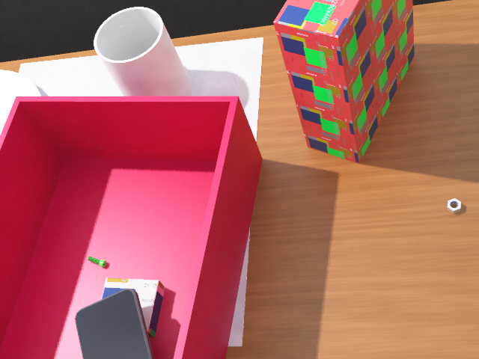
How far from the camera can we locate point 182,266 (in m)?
0.740

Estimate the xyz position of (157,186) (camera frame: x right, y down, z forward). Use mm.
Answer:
(-96, 8, 802)

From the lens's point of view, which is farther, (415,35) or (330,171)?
(415,35)

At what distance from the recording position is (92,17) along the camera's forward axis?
3.865 ft

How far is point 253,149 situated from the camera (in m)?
0.752

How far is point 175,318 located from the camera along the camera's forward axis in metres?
0.711

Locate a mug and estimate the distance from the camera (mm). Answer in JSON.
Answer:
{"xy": [147, 67], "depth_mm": 776}

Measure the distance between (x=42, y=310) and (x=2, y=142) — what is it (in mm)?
188

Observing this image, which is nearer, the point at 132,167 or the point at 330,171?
the point at 330,171

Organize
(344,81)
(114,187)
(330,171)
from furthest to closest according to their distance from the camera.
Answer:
(114,187), (330,171), (344,81)

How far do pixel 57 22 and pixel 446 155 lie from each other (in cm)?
74.9

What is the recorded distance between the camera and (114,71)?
30.82 inches

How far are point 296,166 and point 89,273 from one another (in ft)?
0.859

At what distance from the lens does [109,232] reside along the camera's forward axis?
0.785 metres

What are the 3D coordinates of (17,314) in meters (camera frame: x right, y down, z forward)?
(-0.246, 0.150, 0.758)

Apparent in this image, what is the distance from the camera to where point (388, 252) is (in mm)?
697

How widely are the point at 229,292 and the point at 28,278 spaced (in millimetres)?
249

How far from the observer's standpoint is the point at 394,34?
0.718 meters
